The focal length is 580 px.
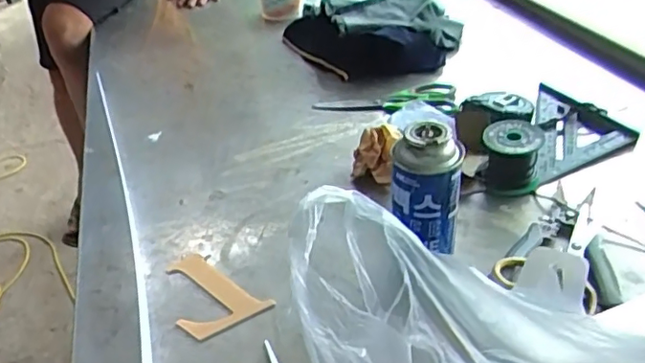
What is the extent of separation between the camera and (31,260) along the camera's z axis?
1.805 m

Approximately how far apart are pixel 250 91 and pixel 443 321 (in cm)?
74.4

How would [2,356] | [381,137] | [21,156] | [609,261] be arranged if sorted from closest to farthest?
[609,261]
[381,137]
[2,356]
[21,156]

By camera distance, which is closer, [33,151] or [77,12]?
[77,12]

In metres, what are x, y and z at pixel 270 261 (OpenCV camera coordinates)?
(-0.060, 0.093, 0.666)

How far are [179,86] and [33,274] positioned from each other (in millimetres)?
1044

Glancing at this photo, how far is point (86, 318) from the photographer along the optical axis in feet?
2.014

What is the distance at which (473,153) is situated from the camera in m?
0.787

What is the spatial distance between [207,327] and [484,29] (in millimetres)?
857

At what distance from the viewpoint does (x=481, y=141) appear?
0.740 meters

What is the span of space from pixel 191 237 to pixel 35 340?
1083 mm

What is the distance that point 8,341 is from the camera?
152.8cm

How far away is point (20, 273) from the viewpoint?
1.744 meters

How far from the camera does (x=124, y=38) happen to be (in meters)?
1.307

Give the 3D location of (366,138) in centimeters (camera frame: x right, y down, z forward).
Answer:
(5.6, -5.6, 76.0)

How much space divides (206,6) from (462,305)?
120.2 centimetres

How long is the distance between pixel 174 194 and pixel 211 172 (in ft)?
0.224

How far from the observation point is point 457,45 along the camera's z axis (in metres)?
1.136

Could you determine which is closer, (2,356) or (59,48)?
(59,48)

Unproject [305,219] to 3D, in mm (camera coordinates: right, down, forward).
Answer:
(-9, 20, 298)

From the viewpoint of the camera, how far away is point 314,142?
886 mm

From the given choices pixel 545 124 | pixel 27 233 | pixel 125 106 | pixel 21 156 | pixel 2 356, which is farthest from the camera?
pixel 21 156
